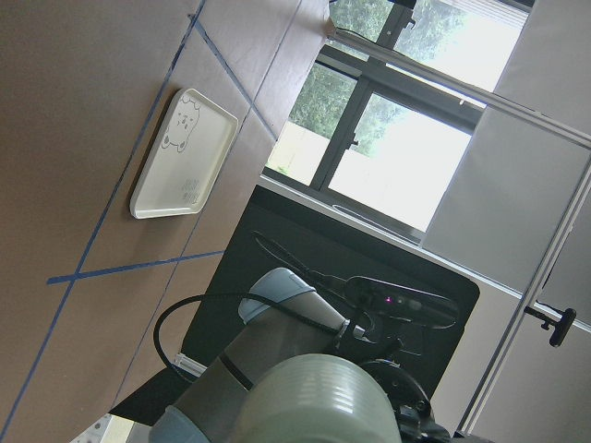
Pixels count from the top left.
Q1. Camera distance of the point at (341,257)?
A: 2.19 meters
B: 1.03 meters
A1. A

Q2. The point at (325,219) or the point at (98,131): which one is farther away from the camera?
A: the point at (325,219)
B: the point at (98,131)
A2. A

Q3. For this image, is the camera closer to the point at (78,85) or not, when compared with the point at (193,62)?
A: No
B: Yes
A3. B

Q4. camera distance: the point at (310,61) less than the point at (464,208)?
A: No
B: Yes
A4. B

Q5. Estimate, in the real 3D scene, the distance from the point at (193,62) to the point at (98,131).
A: 0.09 meters
B: 0.21 meters
C: 0.14 meters
A5. B

